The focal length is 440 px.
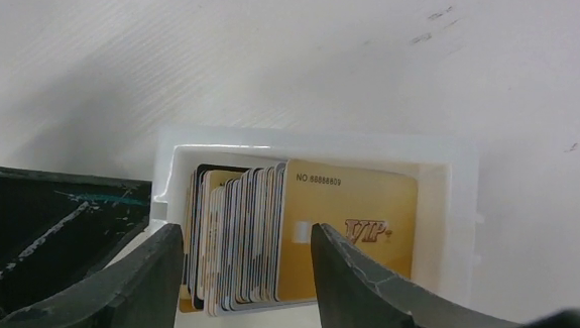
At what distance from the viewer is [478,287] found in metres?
0.223

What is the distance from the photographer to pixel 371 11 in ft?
0.795

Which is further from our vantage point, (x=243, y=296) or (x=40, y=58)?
(x=40, y=58)

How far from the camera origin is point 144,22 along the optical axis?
0.859 feet

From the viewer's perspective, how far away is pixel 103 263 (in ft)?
0.553

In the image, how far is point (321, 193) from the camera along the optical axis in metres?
0.169

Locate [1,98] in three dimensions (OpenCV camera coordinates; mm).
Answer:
(-191, -44, 273)

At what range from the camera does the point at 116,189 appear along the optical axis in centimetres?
17.4

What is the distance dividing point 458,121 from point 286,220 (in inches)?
4.63

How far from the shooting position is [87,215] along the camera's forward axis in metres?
0.166

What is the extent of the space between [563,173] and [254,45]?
17.0 cm

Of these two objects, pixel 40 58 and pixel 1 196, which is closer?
pixel 1 196

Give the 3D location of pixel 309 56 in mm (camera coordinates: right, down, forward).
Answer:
(10, -59, 245)

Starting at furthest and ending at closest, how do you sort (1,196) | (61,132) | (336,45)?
(61,132)
(336,45)
(1,196)

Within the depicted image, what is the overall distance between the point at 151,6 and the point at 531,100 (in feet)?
0.707

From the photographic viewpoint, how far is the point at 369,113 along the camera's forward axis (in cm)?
23.8

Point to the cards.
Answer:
(339, 221)

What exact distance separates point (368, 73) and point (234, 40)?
78 mm
